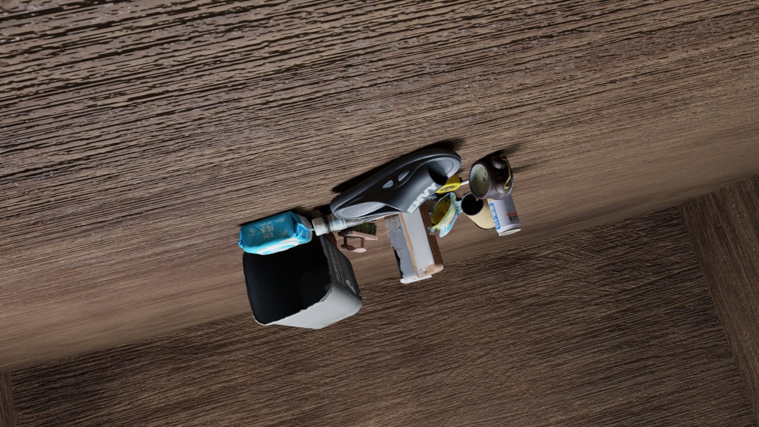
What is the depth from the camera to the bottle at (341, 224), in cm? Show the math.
Edge pixels: (313, 231), (399, 212)
Physical size across the line of sight ≈ 18.0 cm
Size in pixels = √((399 − 313)² + (231 − 212)²) = 88 px
Focal length ≈ 540 px
Distance from the camera = focal length × physical size ÷ size in pixels = 540 × 18.0 ÷ 88 = 110.5 cm
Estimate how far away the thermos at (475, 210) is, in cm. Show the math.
Edge pixels: (463, 197), (494, 228)
Physical size across the line of sight ≈ 11.3 cm
Size in pixels = √((494 − 463)² + (228 − 197)²) = 44 px
Distance from the camera = focal length × physical size ÷ size in pixels = 540 × 11.3 ÷ 44 = 138.7 cm
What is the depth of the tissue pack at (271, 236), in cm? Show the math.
Edge pixels: (238, 245), (310, 222)
Physical size across the line of sight ≈ 15.3 cm
Size in pixels = √((310 − 238)² + (245 − 222)²) = 76 px
Distance from the camera = focal length × physical size ÷ size in pixels = 540 × 15.3 ÷ 76 = 108.7 cm
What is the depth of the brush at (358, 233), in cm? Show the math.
Edge pixels: (338, 234), (376, 234)
Physical size across the line of sight ≈ 9.0 cm
Size in pixels = 376 − 338 = 38 px
Distance from the camera = focal length × physical size ÷ size in pixels = 540 × 9.0 ÷ 38 = 127.9 cm
